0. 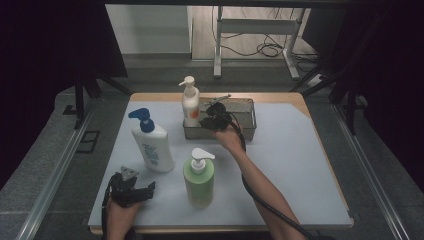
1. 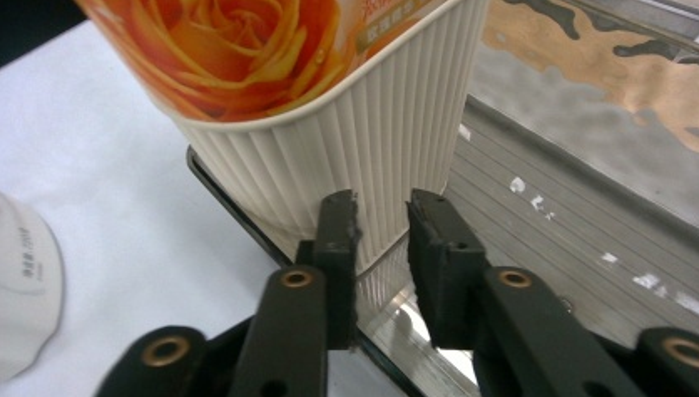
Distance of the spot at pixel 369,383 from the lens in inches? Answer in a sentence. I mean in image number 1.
The camera is 6.0 inches from the spot at pixel 369,383.
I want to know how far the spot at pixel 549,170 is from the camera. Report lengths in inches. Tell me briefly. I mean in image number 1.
Estimated at 7.5 inches.
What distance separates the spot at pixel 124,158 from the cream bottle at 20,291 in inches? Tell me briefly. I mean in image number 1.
Around 3.7 inches.
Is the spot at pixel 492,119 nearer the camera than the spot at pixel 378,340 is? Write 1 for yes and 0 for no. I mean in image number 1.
0
